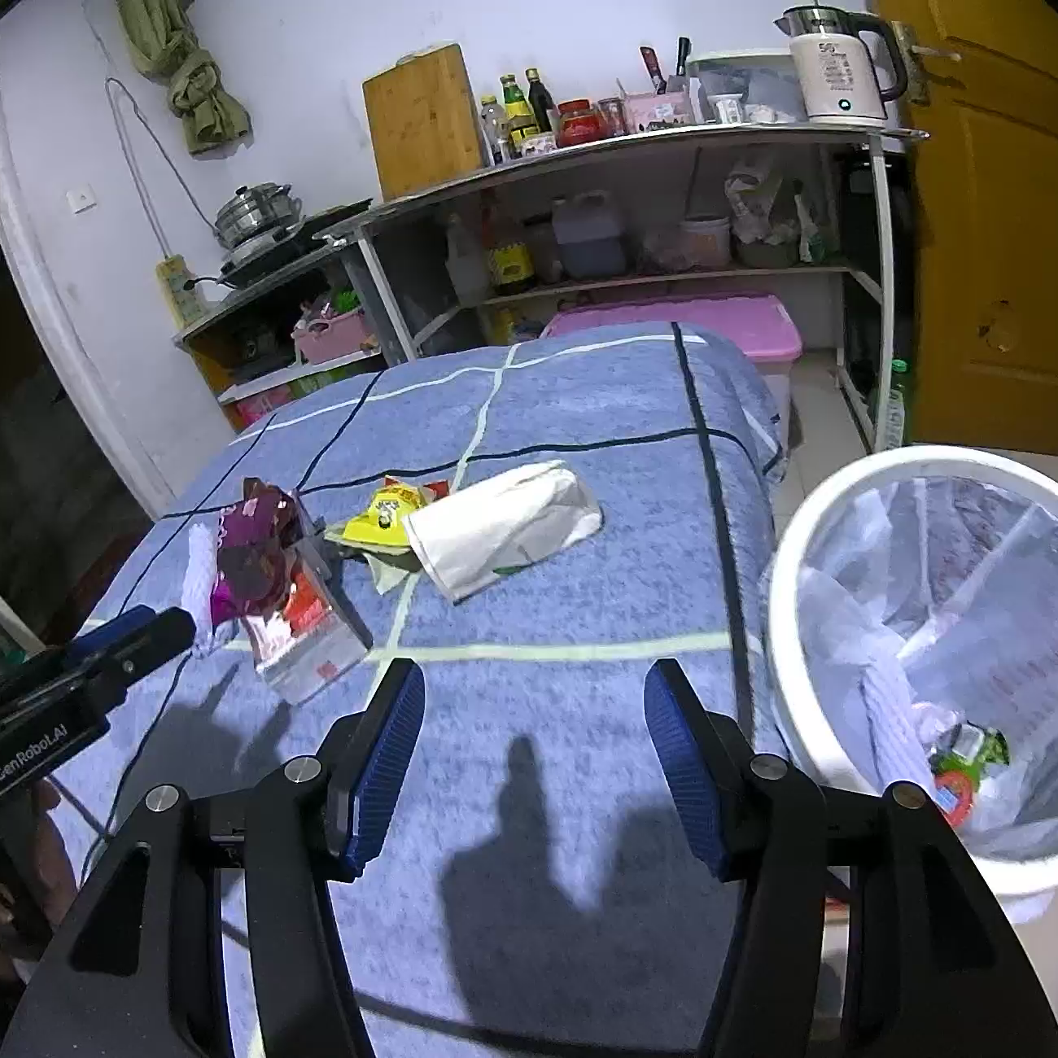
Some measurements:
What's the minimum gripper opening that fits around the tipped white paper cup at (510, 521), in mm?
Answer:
46 millimetres
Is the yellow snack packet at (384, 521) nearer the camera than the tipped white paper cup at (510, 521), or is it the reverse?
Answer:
The tipped white paper cup is nearer the lens.
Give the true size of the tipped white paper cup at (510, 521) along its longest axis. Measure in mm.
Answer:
Probably 86 millimetres.
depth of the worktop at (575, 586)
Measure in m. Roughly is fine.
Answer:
Looks like 0.23 metres.
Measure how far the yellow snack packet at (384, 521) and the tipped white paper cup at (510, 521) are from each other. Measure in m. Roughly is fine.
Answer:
Looks like 0.09 metres.
